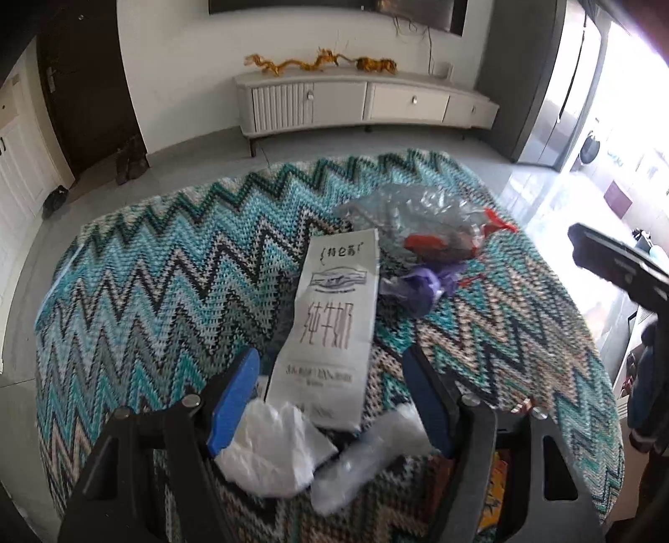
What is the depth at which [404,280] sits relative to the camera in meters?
0.166

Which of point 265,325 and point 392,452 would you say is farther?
point 265,325

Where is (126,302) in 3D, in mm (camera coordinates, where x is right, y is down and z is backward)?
(-184, 19, -175)

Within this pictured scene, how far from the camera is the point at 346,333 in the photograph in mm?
143

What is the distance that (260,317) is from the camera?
181mm

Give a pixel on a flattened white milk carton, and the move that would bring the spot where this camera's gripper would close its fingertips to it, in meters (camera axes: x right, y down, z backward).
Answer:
[330, 330], offset (0.000, -0.007, -0.015)

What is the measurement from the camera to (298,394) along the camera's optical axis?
0.126m

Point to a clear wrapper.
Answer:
(367,455)

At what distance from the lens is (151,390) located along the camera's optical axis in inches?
5.51

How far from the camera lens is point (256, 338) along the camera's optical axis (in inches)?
6.77

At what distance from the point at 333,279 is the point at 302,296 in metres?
0.024

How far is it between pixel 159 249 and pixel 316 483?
0.235 m

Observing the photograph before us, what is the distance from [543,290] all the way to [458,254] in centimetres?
14.4

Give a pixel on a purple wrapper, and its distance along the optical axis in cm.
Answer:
(426, 284), 16.1 cm

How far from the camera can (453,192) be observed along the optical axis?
28.7 centimetres

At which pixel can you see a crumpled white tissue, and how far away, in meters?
(271,447), 0.107 meters

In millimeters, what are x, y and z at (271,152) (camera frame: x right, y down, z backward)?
(-314, -675, -1195)

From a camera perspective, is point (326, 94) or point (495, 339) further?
point (326, 94)

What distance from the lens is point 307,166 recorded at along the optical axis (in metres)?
0.283

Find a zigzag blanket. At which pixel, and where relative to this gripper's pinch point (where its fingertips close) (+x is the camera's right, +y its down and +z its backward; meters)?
[146, 293], offset (-0.162, -0.025, -0.052)

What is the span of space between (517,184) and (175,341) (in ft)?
6.193

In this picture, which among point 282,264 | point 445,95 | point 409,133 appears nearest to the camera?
point 282,264

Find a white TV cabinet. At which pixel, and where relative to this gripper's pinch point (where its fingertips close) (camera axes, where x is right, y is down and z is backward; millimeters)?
(359,100), offset (149, -990, -975)
